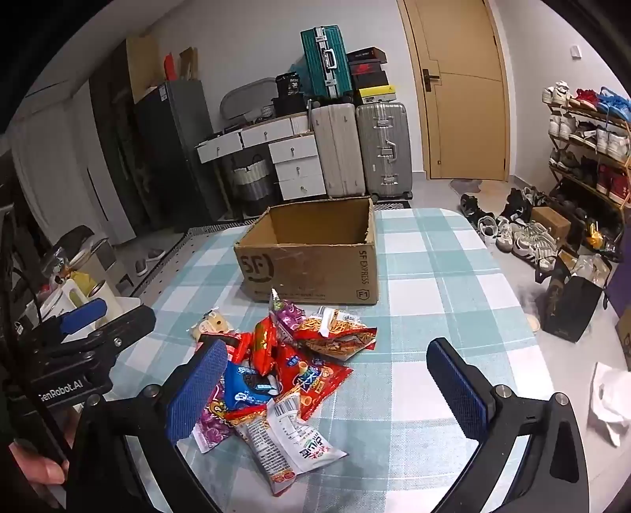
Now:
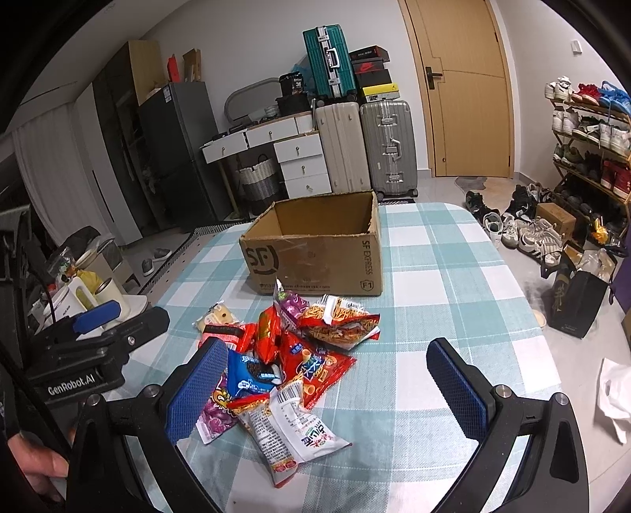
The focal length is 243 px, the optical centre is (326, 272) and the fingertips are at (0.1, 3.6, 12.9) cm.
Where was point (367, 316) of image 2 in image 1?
[364, 329]
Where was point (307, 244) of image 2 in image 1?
[302, 252]
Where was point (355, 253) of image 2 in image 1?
[351, 262]
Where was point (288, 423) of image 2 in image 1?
[286, 436]
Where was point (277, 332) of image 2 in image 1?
[273, 344]
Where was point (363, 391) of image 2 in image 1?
[360, 402]
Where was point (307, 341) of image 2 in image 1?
[303, 353]
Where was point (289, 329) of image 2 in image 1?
[286, 341]
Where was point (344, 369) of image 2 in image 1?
[340, 380]
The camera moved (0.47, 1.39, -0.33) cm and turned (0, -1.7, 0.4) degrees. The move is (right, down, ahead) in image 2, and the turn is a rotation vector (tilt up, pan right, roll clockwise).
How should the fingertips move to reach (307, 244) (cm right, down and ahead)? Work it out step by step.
Match in image 1: (302, 252)
Lens distortion: small
Without the rotation = (302, 252) rotated by (0, 1.7, -0.4) degrees = (309, 252)
Shift in y = 252 - 244 = 8 px, too small to triangulate
Estimated depth ~ 35.6 cm
Right of the camera ~ -2.9 cm
Down from the camera ~ -4.3 cm
From the fingertips = (right, down, depth) - fingertips = (-2.9, -4.3, 35.6) - (0.1, 3.6, 12.9) = (-3.0, -7.9, 22.7) cm
Between the fingers? no
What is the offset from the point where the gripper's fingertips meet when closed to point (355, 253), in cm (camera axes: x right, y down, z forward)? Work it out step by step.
Match in image 1: (351, 262)
Lens distortion: small
Without the rotation = (351, 262) rotated by (0, 1.7, -0.4) degrees = (358, 262)
Shift in y = 262 - 253 = 9 px, too small to triangulate
Estimated depth ~ 34.8 cm
Right of the camera = (x - centre x) * depth / focal length = (355 - 326) * 34.8 / 243 = 4.2 cm
Down from the camera = (y - centre y) * depth / focal length = (253 - 272) * 34.8 / 243 = -2.7 cm
From the fingertips = (right, down, depth) - fingertips = (4.2, -2.7, 34.8) - (0.1, 3.6, 12.9) = (4.1, -6.3, 21.9) cm
Between the fingers? no
